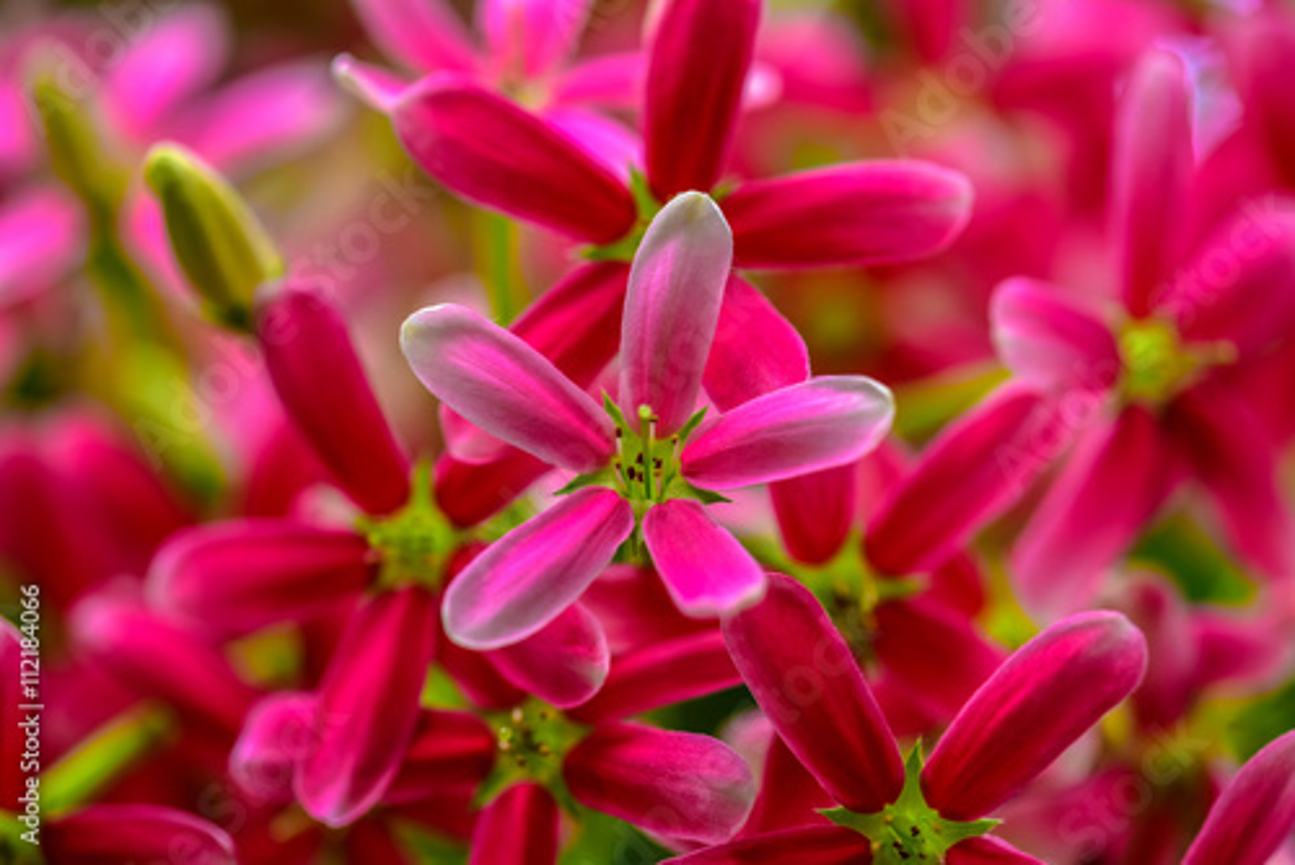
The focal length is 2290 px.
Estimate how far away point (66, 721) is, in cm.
17.1
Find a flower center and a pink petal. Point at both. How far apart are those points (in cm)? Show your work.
Flower center: at (413, 537), depth ≈ 14.9 cm
Pink petal: at (1151, 174), depth ≈ 15.9 cm
Offset in the image plane ≈ 5.6 cm
Depth offset = 15.9 - 14.9 = 1.0 cm
Total distance = √(offset in the image plane² + depth offset²) = √(5.6² + 1.0²) = 5.7 cm
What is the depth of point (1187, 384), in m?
0.17
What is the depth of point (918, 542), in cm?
15.1
